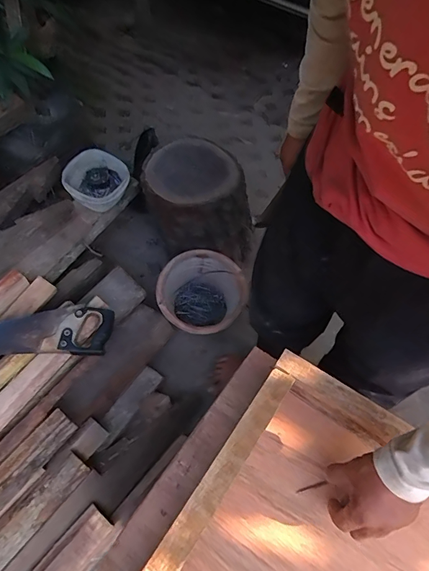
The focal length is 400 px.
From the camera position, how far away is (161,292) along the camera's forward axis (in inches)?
43.89

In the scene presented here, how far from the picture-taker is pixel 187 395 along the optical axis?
1110 mm

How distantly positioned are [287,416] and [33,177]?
1.073 meters

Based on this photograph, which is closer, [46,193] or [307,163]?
[307,163]

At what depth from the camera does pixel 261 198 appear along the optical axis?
1.862 metres

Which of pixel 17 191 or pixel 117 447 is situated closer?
pixel 117 447

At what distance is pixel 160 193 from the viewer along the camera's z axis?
1.043 metres

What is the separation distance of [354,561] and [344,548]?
0.059ft

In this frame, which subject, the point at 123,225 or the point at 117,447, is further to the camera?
the point at 123,225

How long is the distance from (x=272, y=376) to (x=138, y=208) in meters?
0.951

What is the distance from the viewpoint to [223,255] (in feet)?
4.038

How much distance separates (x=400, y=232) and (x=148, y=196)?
0.778 meters

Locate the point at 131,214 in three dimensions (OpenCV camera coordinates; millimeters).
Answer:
(-290, -246, 1373)

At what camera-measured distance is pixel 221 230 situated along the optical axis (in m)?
1.157

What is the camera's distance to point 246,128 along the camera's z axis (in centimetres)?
184.0

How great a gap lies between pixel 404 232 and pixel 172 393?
0.833 meters

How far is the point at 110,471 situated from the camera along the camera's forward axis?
2.998 feet

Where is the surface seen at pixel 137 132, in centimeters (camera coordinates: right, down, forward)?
(-34.8, -69.1, 178.7)

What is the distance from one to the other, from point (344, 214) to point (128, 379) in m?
0.773

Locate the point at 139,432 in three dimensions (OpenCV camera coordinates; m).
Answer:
(-0.198, 0.387, 1.027)

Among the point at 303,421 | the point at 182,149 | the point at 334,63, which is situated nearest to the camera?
the point at 334,63

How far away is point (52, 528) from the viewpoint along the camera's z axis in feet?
2.714

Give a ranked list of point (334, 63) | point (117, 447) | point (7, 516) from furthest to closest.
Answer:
point (117, 447), point (7, 516), point (334, 63)
